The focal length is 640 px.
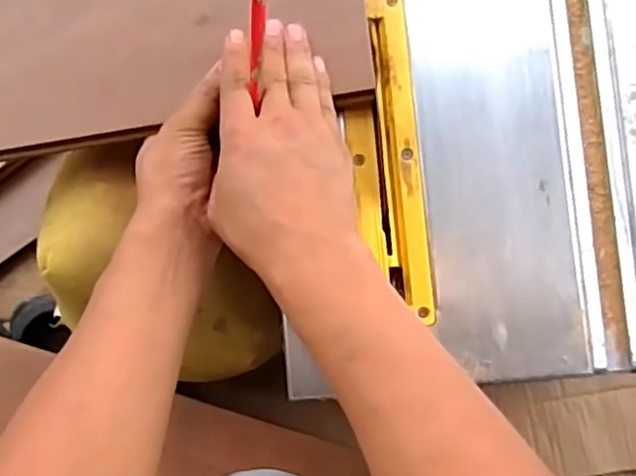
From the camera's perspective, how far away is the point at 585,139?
0.450 m

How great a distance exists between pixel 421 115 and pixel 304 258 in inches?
6.52

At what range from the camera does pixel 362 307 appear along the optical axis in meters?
0.329

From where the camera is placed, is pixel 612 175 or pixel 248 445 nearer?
pixel 612 175

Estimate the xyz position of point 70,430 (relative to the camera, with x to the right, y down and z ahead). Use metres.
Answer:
(-0.133, 0.104, 0.324)

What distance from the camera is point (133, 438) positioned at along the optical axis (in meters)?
0.338

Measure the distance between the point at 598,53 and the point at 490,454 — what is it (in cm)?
30.1

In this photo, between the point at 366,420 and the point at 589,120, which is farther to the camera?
the point at 589,120

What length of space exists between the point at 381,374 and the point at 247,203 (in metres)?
0.127

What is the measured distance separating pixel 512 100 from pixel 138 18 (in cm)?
26.5

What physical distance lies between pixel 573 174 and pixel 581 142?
23mm

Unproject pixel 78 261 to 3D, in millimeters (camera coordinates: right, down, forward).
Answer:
(-179, 19, 468)

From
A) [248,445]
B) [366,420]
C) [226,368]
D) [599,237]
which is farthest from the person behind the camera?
[248,445]

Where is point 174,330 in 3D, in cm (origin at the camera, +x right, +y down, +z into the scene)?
(-8.9, 5.8, 38.7)

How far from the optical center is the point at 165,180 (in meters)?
0.416

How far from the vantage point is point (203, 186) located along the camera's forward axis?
0.425 meters

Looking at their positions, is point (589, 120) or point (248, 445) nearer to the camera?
point (589, 120)

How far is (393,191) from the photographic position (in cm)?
45.2

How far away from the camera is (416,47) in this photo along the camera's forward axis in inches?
18.37

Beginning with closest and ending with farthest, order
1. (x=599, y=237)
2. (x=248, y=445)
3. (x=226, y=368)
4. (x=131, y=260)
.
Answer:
(x=131, y=260) < (x=599, y=237) < (x=226, y=368) < (x=248, y=445)

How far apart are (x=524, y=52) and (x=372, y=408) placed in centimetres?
28.1

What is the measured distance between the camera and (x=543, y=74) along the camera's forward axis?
1.504 feet

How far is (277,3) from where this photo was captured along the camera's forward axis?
0.457m
